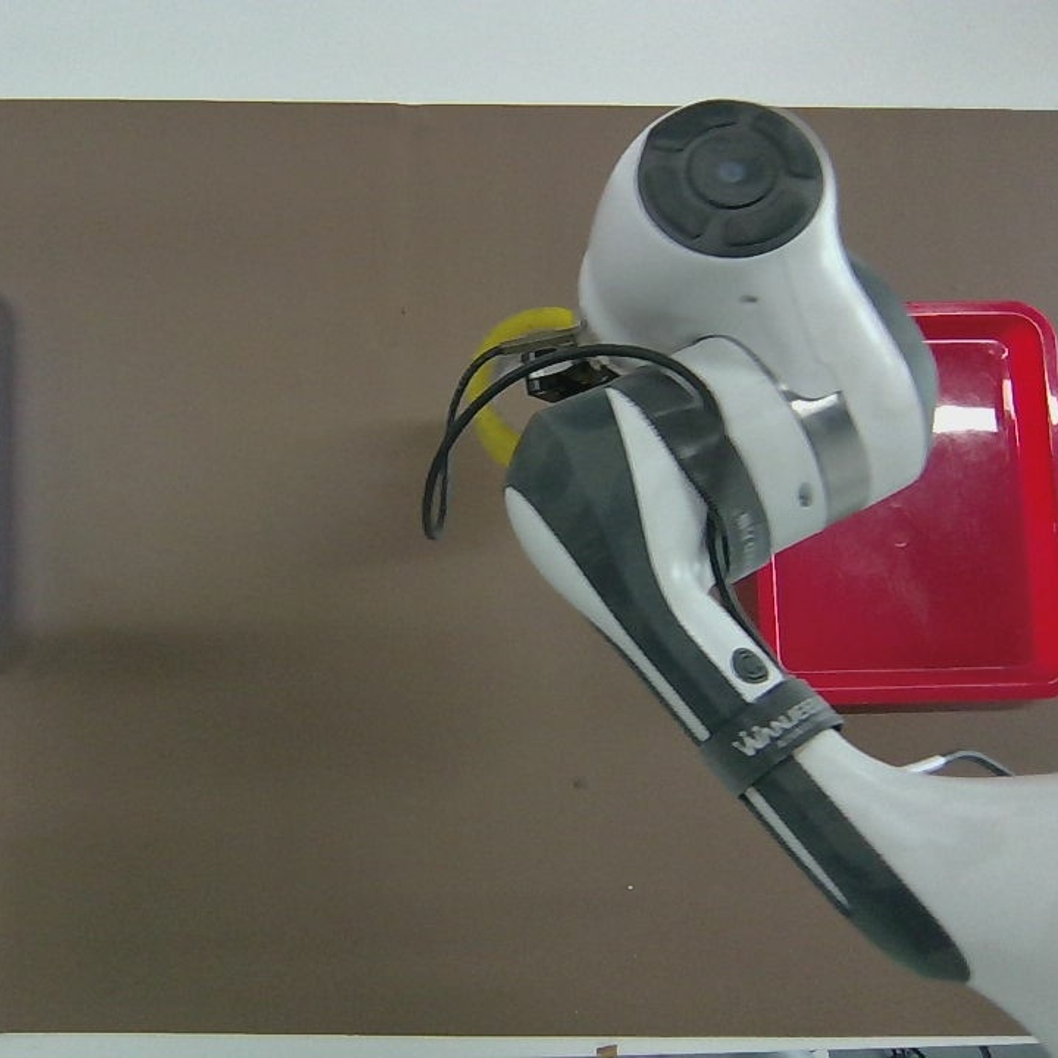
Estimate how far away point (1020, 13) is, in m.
0.914
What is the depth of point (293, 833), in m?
0.834
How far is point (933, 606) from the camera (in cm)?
84.4
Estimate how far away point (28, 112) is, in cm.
89.6
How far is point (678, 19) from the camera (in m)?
0.917
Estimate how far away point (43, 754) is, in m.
0.841
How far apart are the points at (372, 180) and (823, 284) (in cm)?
58.6
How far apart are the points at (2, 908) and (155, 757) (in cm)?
16.9
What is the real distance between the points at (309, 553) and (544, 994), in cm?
40.7
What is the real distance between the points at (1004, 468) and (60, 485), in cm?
80.4
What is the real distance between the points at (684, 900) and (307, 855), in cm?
30.9
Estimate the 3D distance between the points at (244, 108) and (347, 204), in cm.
12.9
